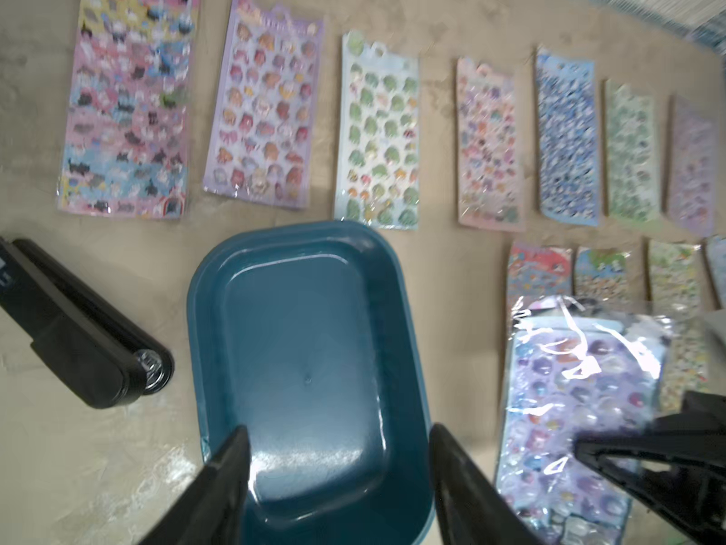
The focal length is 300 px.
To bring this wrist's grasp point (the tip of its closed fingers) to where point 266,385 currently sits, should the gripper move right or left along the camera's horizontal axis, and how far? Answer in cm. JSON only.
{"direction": "left", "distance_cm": 8.1}

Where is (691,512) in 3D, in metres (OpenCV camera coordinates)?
(0.208, 0.143, 0.214)

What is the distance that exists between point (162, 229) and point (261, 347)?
0.423 feet

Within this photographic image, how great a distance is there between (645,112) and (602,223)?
0.197 m

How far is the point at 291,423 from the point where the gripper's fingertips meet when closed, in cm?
20.6

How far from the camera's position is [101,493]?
22.4 centimetres

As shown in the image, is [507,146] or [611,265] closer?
[507,146]

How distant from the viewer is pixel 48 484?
8.41 inches

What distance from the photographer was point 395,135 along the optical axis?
1.109 ft

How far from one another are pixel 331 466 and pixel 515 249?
0.303m

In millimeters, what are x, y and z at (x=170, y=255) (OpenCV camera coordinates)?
(-168, -14, 253)

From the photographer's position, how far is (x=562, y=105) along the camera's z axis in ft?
1.414

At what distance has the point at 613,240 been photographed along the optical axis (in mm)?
440

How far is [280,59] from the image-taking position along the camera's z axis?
29.8 cm

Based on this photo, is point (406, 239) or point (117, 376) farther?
point (406, 239)

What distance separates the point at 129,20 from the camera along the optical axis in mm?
252

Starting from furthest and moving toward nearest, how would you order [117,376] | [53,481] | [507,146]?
[507,146] > [53,481] > [117,376]

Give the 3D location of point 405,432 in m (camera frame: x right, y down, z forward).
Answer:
(0.037, 0.136, 0.284)

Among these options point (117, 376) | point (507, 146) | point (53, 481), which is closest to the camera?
point (117, 376)

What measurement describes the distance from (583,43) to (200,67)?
0.525 m

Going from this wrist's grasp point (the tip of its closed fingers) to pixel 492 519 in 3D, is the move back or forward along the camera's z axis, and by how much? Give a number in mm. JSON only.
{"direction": "back", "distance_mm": 32}

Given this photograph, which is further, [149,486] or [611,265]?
[611,265]

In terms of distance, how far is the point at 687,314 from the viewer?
47.3 cm

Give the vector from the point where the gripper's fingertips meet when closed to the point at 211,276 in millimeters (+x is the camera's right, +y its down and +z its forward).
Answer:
(-111, -45, 131)

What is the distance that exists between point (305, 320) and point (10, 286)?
8.13 inches

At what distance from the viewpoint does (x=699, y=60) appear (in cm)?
55.3

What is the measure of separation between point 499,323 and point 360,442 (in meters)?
0.200
